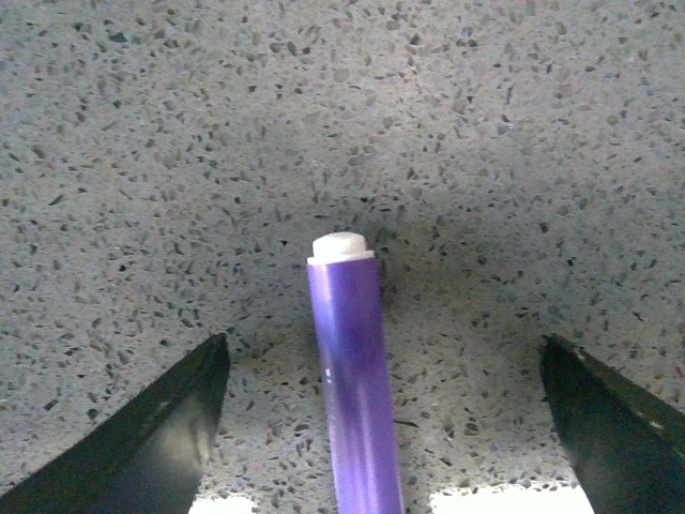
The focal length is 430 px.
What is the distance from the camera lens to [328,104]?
101mm

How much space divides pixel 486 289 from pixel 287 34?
7.7 centimetres

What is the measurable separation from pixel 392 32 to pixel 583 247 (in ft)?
0.23

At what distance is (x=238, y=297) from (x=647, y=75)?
11.1cm

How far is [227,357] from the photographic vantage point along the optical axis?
0.339 feet

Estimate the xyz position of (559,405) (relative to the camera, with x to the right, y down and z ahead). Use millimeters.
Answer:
(50, 33, 97)

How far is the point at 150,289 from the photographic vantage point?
103 mm

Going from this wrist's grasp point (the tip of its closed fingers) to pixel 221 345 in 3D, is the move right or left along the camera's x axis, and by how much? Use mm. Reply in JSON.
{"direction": "left", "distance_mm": 37}

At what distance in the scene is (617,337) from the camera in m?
0.10

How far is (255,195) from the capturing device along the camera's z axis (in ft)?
0.33

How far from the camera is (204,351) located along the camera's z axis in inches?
3.67

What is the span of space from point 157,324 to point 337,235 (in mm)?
49

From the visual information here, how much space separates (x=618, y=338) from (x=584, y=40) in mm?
71

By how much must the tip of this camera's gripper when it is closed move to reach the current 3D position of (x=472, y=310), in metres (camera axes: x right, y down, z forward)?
(0.022, -0.010, 0.000)

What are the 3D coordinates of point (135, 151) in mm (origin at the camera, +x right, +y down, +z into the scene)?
(-50, -27, 102)

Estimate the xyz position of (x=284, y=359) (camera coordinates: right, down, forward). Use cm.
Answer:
(-1.4, 2.3, 10.3)

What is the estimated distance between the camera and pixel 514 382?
0.10 m

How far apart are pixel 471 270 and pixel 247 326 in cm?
5.5

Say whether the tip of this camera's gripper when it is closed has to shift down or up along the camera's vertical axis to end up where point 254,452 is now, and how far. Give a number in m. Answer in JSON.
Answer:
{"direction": "down", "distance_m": 0.025}

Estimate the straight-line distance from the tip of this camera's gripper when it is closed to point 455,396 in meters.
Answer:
0.02

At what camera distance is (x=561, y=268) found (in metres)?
0.10

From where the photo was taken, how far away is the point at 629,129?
0.10 metres
